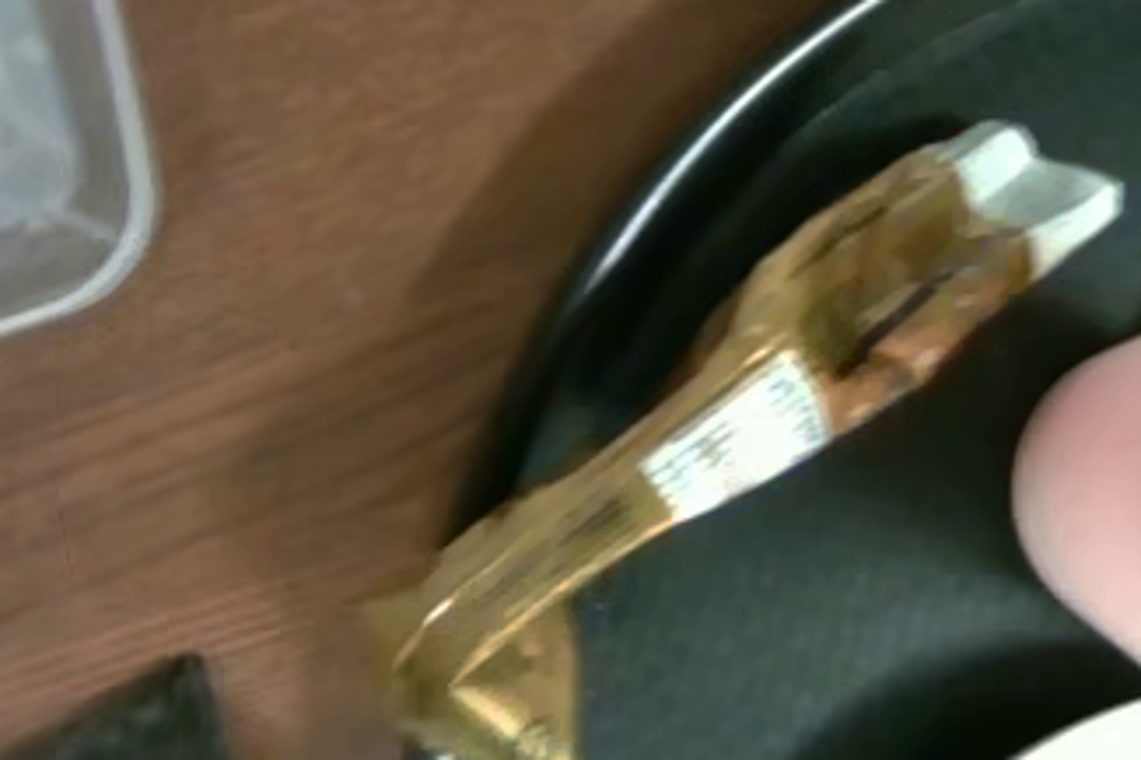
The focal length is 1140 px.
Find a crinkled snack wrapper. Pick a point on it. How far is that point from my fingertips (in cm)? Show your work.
Where the fingertips would meet: pixel (717, 713), depth ≈ 9.5 cm
Crinkled snack wrapper: pixel (904, 267), depth ≈ 20.1 cm
Forward = object depth - fingertip depth = 20.1 - 9.5 = 10.6 cm
Right of the fingertips ≈ 3.2 cm
Down from the fingertips ≈ -4.1 cm
Straight-line distance = √(forward² + right² + down²) = √(10.6² + 3.2² + (-4.1)²) = 11.8 cm
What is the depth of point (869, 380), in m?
0.190
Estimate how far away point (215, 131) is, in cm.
22.1
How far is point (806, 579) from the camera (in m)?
0.223
